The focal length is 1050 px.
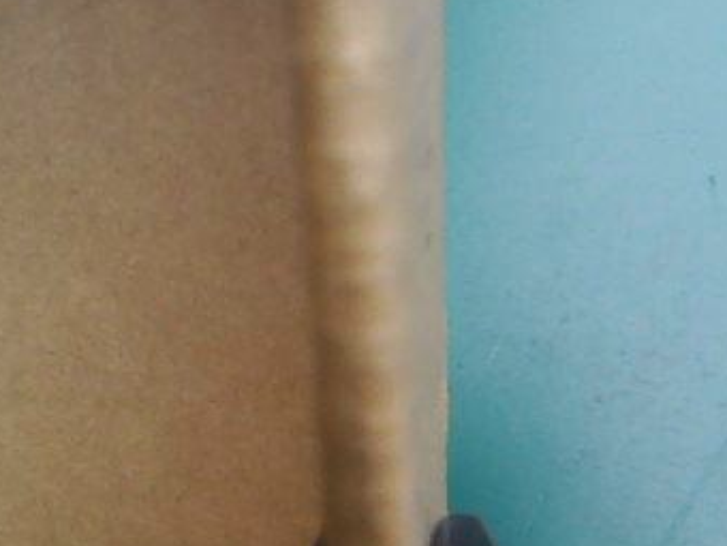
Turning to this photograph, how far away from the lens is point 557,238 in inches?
14.85

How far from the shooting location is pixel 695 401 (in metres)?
0.35

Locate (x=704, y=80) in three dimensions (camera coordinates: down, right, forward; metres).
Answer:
(-0.070, 0.124, 0.384)

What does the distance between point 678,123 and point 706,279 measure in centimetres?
6.0

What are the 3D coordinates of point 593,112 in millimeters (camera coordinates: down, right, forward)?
(-59, 85, 389)

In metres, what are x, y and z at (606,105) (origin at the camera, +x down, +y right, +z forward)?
(-0.061, 0.089, 0.389)

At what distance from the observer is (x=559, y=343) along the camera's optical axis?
0.36 meters

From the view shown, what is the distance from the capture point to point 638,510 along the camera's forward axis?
34.3cm

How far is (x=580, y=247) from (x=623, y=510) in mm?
93

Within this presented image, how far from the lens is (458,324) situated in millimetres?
375

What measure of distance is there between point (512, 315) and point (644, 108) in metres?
0.09

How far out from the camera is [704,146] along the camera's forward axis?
0.38 meters

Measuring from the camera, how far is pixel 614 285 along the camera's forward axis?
0.37 m

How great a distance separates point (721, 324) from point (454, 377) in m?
0.09

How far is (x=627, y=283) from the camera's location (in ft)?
1.20

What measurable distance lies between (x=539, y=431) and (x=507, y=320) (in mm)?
41

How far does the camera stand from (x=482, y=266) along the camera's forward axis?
1.246 ft
